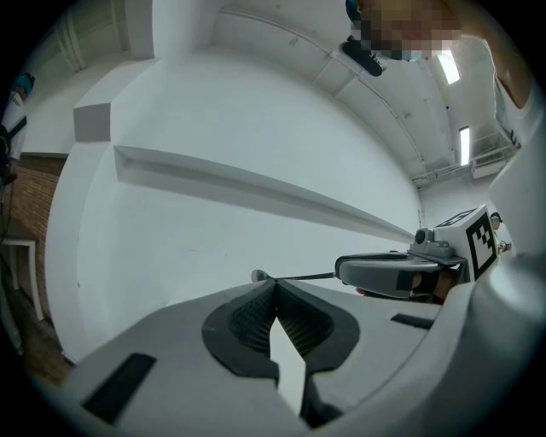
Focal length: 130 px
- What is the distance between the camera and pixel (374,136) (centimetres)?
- 162.0 cm from the camera.
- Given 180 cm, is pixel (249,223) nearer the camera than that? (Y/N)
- Y
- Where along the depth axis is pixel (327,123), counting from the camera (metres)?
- 1.047 m.
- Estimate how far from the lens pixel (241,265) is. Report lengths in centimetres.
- 69.7 cm.
